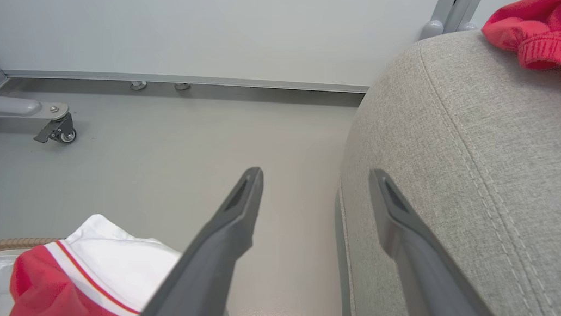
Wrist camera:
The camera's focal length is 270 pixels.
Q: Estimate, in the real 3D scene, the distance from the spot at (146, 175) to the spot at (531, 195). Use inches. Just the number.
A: 23.1
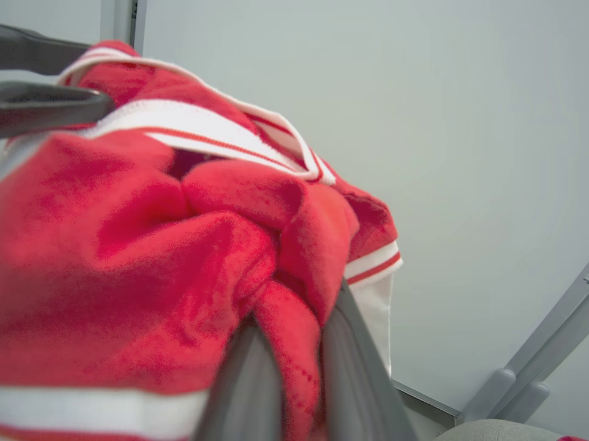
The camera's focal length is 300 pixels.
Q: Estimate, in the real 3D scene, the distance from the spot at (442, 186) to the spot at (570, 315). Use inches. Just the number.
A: 13.3
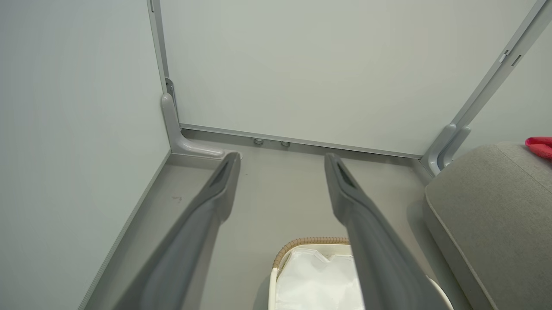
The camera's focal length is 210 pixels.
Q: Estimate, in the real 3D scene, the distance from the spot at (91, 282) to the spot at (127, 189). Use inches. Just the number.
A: 6.6
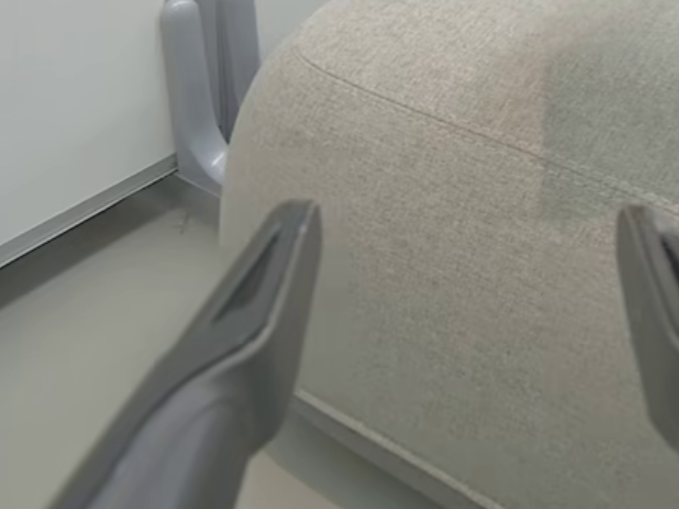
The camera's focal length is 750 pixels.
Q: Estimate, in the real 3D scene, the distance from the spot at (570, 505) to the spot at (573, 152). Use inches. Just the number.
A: 7.6
